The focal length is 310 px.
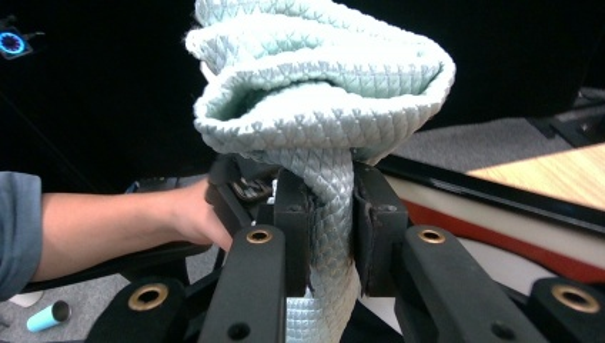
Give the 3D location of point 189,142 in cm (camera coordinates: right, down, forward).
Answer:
(-45.6, -11.7, 125.5)

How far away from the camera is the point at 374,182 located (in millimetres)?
85

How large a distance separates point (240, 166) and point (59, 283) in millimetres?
316

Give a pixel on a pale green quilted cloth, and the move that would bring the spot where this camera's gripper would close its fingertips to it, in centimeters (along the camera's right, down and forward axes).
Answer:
(321, 92), offset (-0.4, -2.6, -3.7)

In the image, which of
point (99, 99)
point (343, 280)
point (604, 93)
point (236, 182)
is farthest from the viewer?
point (604, 93)

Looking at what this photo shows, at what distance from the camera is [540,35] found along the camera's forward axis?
1.003 metres

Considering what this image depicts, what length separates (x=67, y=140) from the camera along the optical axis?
41.20 inches

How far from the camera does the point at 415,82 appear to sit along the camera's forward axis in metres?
0.077

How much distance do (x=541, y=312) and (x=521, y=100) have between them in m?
1.416

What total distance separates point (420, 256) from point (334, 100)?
1.55 inches

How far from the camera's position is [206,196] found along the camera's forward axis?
0.216 m

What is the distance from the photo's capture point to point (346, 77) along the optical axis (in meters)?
0.075

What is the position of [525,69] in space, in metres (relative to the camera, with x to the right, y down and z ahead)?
(0.794, -0.360, 1.090)

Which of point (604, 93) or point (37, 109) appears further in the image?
point (604, 93)

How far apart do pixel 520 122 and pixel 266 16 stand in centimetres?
174.8

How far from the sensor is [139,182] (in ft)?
4.563

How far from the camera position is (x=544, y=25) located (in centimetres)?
98.2

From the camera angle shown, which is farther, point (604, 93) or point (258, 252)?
point (604, 93)
